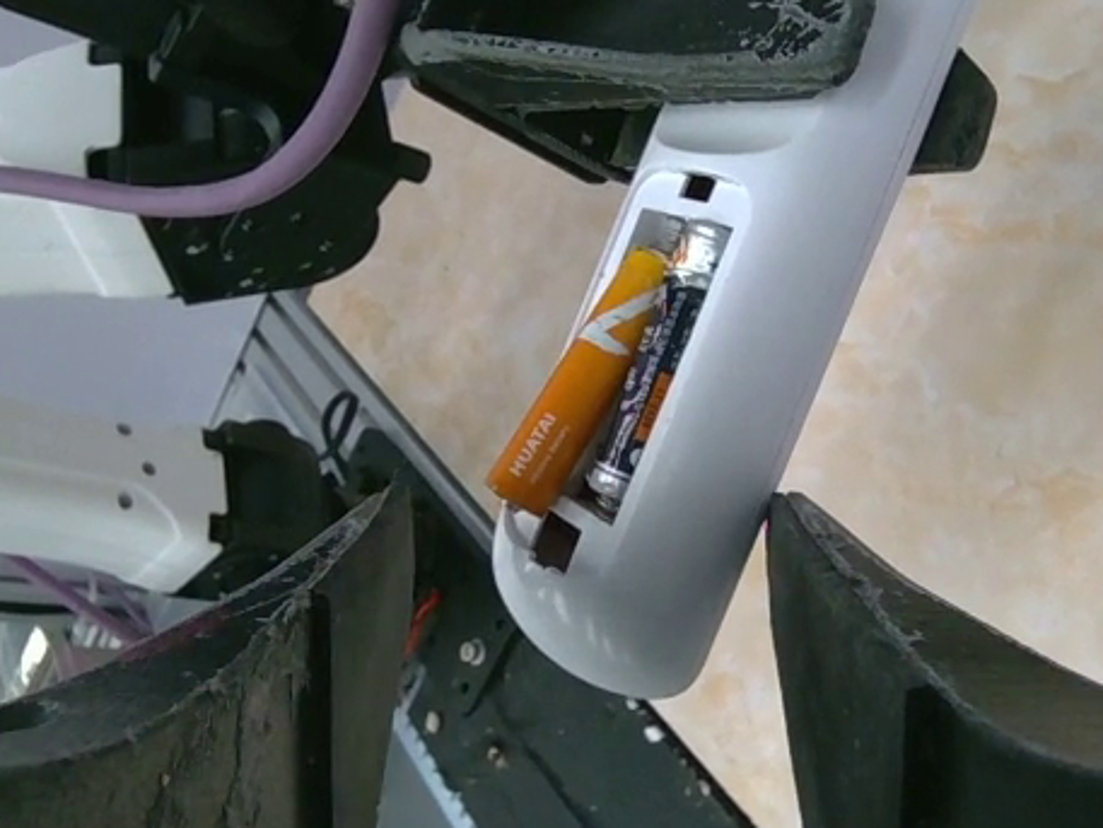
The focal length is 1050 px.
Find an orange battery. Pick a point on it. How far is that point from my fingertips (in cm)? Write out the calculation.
Where the fingertips would meet: at (588, 513), depth: about 14.9 cm
Orange battery: at (553, 435), depth: about 15.2 cm
Forward = object depth - fingertip depth = 15.2 - 14.9 = 0.3 cm
Right of the fingertips: about -0.5 cm
Down from the fingertips: about -1.1 cm
Straight-line distance = sqrt(forward^2 + right^2 + down^2) = sqrt(0.3^2 + (-0.5)^2 + (-1.1)^2) = 1.2 cm
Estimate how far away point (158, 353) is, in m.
0.786
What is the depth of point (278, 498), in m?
0.505
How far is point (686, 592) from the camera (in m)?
0.145
